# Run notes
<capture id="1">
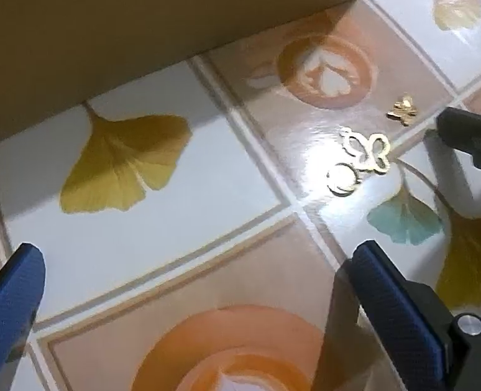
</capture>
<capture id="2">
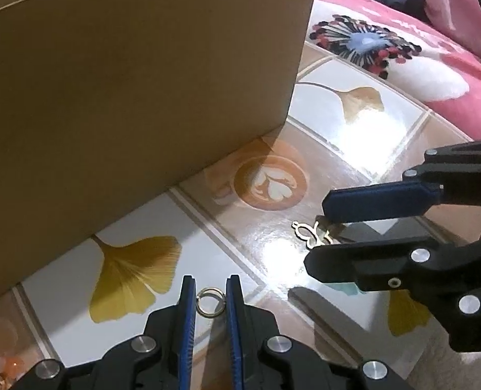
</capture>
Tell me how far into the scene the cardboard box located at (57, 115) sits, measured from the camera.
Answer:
About 8.3 centimetres
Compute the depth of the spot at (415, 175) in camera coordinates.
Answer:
About 13.4 centimetres
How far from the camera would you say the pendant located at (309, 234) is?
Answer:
About 15.1 centimetres
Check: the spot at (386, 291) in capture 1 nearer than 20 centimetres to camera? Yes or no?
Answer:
Yes
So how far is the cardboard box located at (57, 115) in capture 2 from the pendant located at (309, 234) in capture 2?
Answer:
About 12.2 centimetres
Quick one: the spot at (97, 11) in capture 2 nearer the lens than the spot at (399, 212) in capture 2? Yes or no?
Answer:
Yes
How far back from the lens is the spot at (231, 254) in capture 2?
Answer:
About 13.9 centimetres
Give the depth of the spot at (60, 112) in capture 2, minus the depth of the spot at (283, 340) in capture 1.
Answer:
-2.8 centimetres
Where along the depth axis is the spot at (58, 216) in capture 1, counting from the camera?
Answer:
About 11.6 centimetres
